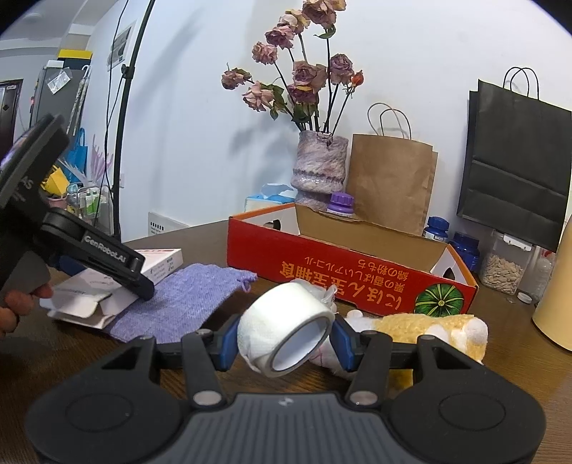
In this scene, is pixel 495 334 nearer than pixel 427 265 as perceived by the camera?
Yes

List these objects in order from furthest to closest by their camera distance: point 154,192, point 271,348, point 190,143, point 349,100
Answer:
1. point 154,192
2. point 190,143
3. point 349,100
4. point 271,348

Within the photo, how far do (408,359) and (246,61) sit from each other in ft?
3.272

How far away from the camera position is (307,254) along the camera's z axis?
1.026 ft

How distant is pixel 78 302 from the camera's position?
0.168 m

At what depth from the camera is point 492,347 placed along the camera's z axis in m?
0.250

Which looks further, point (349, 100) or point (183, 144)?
point (183, 144)

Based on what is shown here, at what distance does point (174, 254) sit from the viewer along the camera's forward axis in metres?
0.278

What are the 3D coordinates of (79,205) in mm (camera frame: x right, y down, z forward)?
(-1270, -323, 1239)

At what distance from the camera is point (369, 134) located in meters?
0.614

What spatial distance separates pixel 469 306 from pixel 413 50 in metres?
0.652

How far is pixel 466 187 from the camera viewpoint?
44.3cm

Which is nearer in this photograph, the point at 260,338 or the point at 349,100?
the point at 260,338

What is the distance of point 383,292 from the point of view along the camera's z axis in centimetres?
28.7

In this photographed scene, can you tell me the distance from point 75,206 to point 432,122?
1886mm

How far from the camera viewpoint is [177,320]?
0.650 ft

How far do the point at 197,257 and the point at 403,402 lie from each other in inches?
14.84

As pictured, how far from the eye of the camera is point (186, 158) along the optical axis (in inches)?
38.80

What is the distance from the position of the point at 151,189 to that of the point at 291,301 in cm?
129.3

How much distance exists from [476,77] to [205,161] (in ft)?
3.083

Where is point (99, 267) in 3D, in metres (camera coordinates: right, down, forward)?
(-0.132, 0.007, 0.153)

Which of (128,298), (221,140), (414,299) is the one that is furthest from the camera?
(221,140)

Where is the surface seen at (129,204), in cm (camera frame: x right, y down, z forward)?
(-90.6, -30.7, 131.5)
